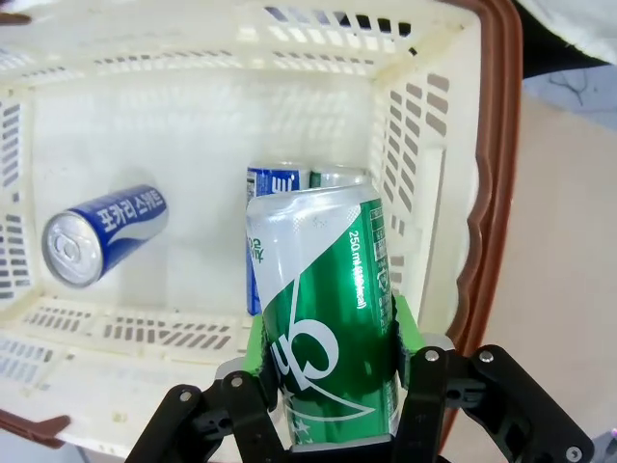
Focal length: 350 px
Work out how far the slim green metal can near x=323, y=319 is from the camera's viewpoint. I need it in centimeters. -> 11.2 cm.
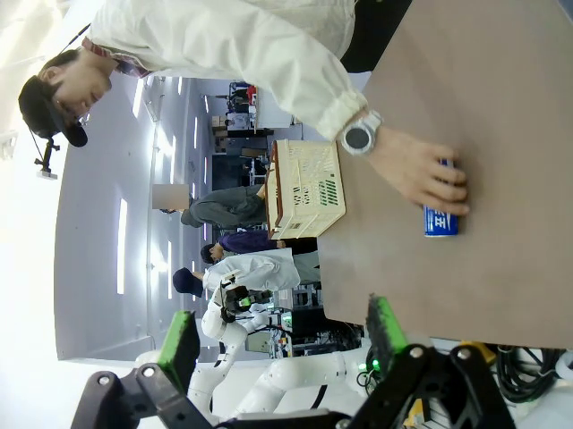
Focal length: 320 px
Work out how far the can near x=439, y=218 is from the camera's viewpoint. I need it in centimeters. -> 43.7 cm.
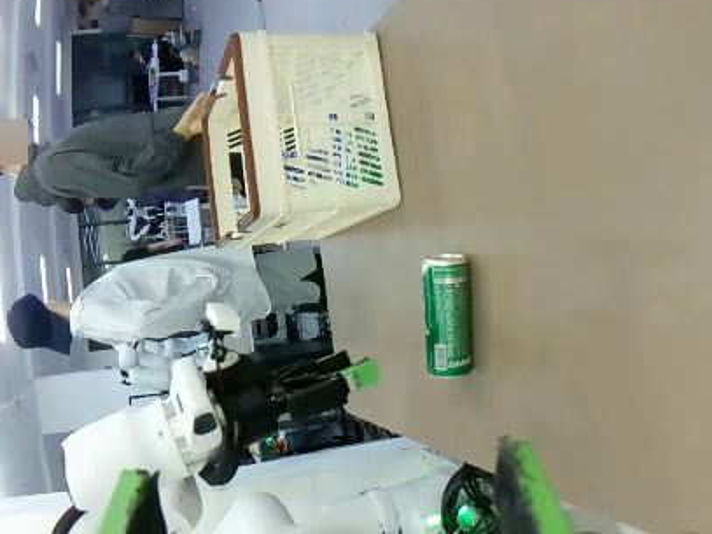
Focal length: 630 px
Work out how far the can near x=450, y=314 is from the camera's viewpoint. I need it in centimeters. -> 67.2 cm.
